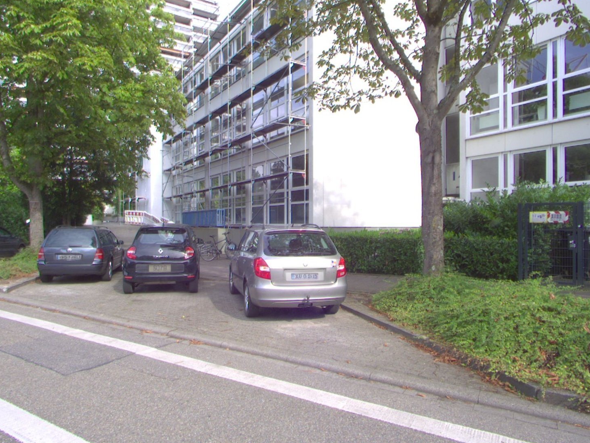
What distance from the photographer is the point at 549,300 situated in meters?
4.63

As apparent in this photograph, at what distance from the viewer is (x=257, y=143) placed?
794 inches

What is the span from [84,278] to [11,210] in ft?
53.7

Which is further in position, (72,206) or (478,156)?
(72,206)

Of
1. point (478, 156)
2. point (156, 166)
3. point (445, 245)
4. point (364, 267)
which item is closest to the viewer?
point (445, 245)

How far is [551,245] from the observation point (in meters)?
11.2

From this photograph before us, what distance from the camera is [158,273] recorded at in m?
8.55

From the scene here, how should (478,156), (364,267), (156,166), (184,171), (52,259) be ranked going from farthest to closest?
(156,166), (184,171), (478,156), (364,267), (52,259)

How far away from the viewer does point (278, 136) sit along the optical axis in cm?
1842

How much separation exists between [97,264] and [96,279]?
1.22m

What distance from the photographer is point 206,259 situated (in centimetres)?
1613

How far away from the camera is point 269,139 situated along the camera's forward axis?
60.3 feet

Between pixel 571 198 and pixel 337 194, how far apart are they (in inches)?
295

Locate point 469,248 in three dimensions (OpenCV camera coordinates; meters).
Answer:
(4.53, 0.67, 10.56)

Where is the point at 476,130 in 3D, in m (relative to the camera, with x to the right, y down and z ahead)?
(7.98, -3.88, 18.02)

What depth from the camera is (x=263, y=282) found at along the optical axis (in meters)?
5.96

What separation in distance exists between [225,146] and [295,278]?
1597 centimetres

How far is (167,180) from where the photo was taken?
3039 centimetres

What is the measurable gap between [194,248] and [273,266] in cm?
360

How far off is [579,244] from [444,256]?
4.59 metres

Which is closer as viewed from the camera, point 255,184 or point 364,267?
point 364,267

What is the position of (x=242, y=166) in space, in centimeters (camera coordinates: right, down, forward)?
(-269, -270, 2036)

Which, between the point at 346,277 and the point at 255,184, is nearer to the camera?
the point at 346,277
